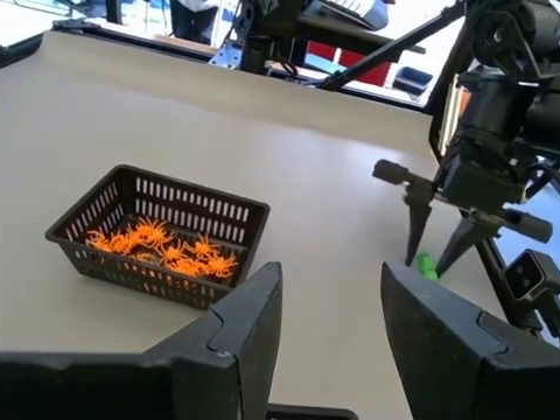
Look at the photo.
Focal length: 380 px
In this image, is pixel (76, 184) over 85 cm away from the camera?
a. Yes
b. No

b

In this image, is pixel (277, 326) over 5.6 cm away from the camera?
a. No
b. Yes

b

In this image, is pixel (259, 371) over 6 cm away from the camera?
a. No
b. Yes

b

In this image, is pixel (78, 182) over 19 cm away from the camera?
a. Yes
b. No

a

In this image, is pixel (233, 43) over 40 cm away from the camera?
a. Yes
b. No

a

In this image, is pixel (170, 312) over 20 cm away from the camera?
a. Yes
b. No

a

